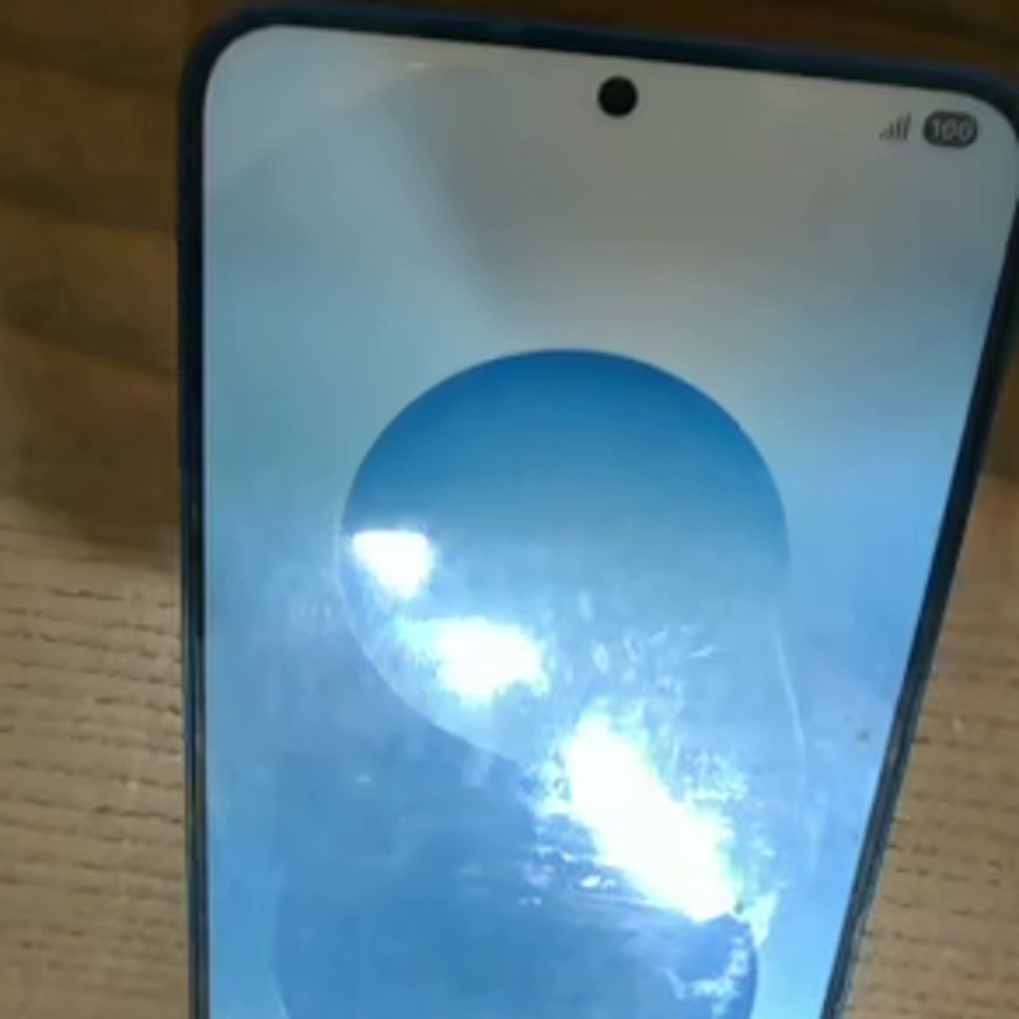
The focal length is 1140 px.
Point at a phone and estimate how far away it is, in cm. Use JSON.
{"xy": [605, 270], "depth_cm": 10.2}
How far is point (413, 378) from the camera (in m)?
0.106
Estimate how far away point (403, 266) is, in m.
0.102
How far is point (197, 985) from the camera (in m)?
0.133
